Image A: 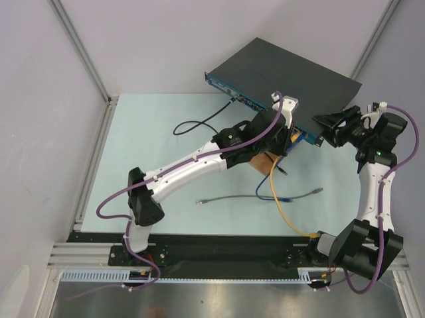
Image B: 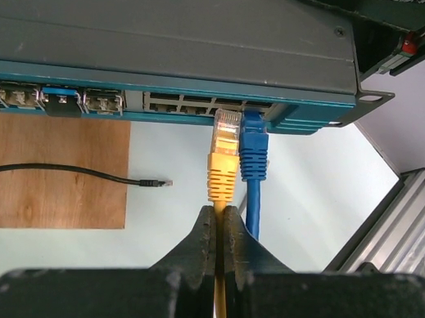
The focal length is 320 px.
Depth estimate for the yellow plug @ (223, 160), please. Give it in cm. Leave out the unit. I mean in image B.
14.2
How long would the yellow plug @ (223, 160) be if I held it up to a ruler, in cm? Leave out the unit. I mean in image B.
4.2
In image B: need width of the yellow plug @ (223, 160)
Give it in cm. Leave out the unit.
1.3
